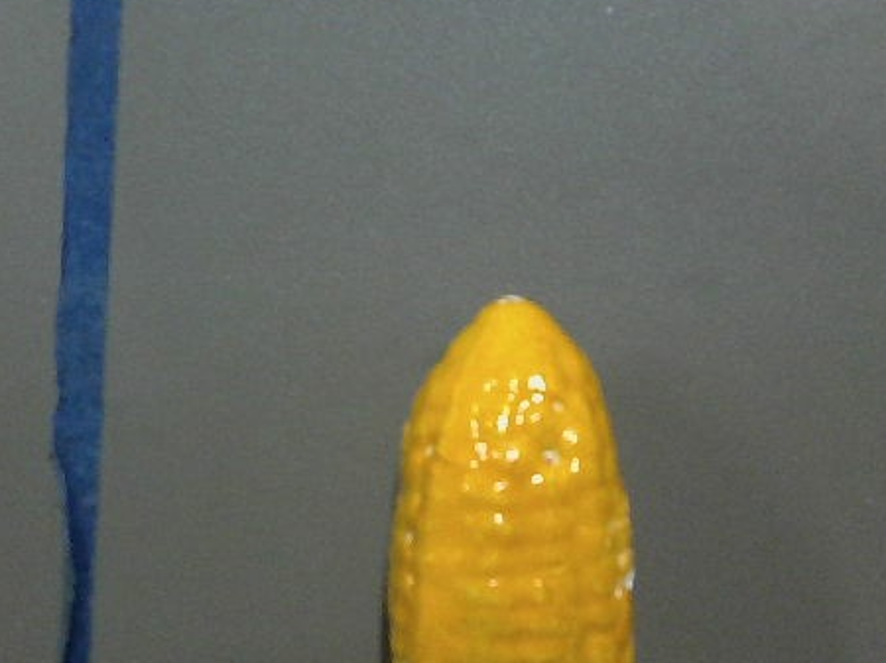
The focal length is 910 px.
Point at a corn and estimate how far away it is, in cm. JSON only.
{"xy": [510, 532], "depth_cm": 13.2}
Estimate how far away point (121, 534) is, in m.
0.177
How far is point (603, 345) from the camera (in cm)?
17.1
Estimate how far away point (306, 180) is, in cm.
17.3
